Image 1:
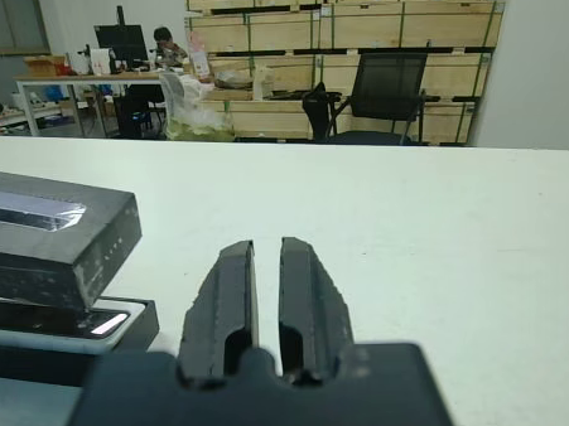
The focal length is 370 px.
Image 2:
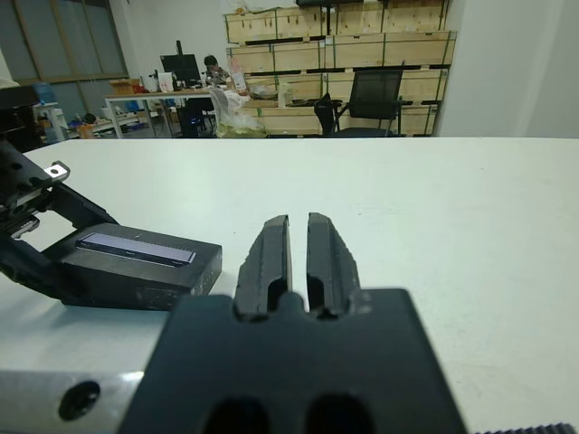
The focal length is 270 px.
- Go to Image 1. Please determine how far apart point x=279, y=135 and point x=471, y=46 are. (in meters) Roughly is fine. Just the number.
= 1.3
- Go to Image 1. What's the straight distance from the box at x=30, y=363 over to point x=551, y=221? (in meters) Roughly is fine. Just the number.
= 0.4
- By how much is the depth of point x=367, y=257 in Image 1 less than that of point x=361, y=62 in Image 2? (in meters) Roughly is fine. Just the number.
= 2.0
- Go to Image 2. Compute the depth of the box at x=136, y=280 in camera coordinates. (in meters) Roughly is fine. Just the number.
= 0.2
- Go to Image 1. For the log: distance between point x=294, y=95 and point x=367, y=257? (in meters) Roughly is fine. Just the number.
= 2.6
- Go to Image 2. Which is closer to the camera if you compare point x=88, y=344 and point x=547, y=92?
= point x=88, y=344
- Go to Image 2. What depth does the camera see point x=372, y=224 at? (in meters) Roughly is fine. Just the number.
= 0.3
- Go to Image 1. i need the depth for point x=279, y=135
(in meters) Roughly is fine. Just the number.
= 2.7
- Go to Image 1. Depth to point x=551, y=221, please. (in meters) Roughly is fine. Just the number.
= 0.4
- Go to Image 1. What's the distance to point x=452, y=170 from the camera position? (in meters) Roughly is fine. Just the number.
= 0.5
